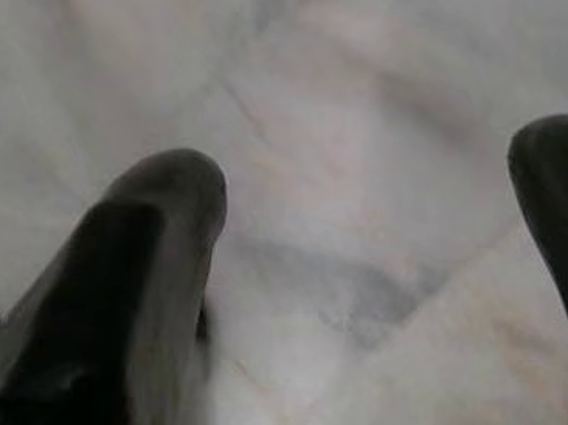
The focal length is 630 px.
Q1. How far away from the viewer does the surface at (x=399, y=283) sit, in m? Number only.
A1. 0.662

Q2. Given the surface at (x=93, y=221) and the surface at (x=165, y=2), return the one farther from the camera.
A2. surface at (x=165, y=2)

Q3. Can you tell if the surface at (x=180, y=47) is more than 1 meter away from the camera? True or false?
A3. false

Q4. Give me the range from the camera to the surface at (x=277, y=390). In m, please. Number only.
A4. 0.656

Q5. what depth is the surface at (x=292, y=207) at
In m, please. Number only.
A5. 0.652

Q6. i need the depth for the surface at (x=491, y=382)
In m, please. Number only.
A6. 0.670

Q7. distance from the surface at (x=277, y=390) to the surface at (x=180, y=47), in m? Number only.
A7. 0.366

